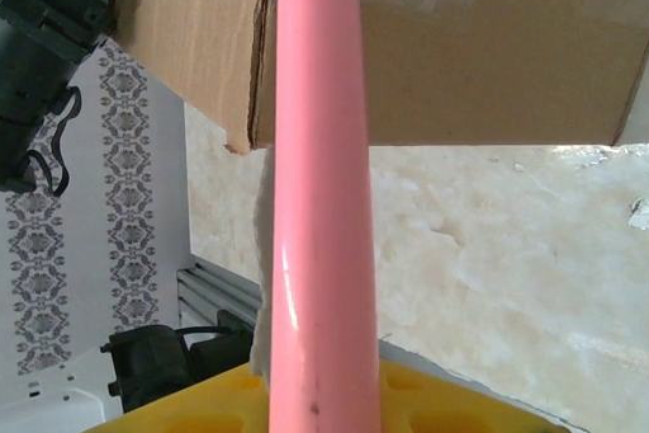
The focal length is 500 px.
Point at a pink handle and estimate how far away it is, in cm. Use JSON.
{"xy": [326, 417], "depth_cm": 5.3}
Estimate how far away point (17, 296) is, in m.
0.71
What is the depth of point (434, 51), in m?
0.14
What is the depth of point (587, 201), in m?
0.22
